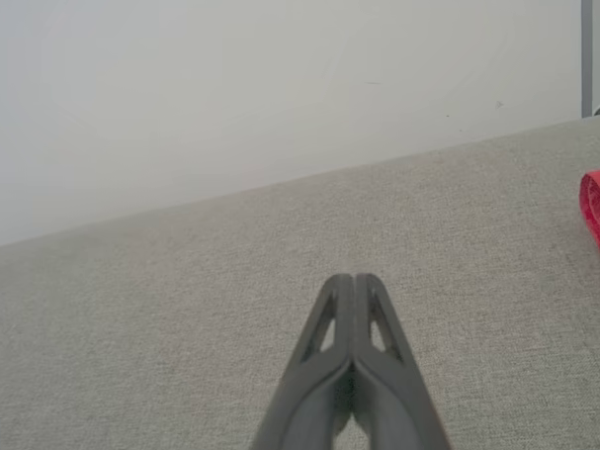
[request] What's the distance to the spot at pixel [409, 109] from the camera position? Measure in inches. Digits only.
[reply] 24.4
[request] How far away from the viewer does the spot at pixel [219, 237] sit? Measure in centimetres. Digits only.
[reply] 40.5
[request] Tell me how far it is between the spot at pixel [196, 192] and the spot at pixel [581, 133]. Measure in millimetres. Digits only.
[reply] 525
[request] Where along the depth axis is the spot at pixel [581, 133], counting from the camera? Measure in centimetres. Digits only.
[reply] 38.7
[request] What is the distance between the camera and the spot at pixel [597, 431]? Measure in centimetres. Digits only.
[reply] 19.1
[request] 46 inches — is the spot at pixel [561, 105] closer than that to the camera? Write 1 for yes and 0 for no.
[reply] 1
